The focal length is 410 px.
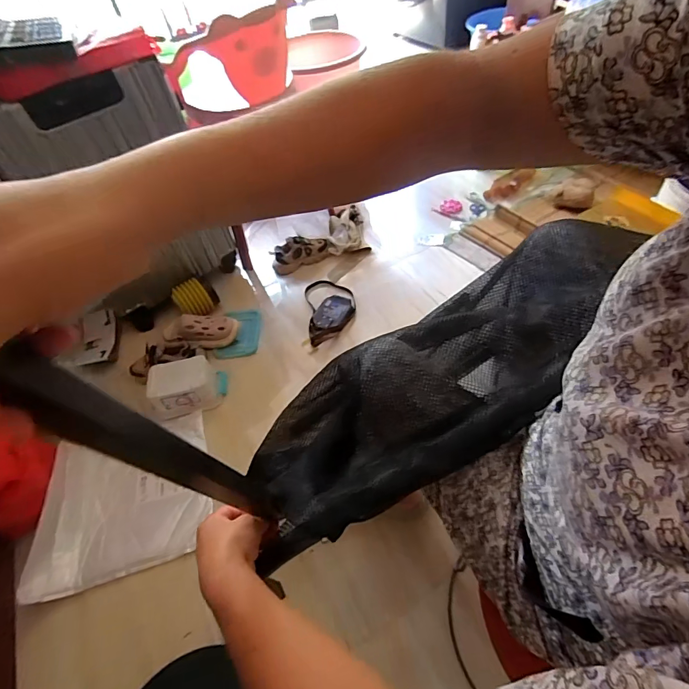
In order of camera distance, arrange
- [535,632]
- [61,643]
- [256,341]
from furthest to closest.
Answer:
[256,341] → [61,643] → [535,632]

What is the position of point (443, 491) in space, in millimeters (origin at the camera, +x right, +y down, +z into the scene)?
(114, 166, 467)

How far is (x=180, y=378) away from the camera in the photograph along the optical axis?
3.478 feet

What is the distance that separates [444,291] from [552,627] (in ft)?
3.589

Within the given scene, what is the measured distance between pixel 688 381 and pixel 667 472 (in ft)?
0.172

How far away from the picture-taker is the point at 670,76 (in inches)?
7.55

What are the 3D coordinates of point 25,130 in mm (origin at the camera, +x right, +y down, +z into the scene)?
(-652, -438, 852)

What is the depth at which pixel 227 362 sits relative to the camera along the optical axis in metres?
1.180

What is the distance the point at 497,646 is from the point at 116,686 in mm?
729

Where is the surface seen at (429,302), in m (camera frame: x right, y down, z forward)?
(0.292, -0.145, 1.389)

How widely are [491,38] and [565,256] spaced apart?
1.815 metres

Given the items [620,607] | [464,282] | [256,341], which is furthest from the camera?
[464,282]

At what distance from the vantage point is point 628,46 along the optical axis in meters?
0.194

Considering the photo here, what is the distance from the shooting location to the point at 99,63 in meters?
0.855

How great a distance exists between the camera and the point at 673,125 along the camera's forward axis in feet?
0.686

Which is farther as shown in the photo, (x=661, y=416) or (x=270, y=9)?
(x=270, y=9)

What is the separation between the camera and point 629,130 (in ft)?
0.718

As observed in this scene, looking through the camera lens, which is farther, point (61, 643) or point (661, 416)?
point (61, 643)

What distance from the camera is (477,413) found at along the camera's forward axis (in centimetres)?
46.7

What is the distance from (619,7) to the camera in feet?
0.636

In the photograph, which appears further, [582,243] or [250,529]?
[582,243]

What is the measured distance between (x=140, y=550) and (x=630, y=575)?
0.950 metres

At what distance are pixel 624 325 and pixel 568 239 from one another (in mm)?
396
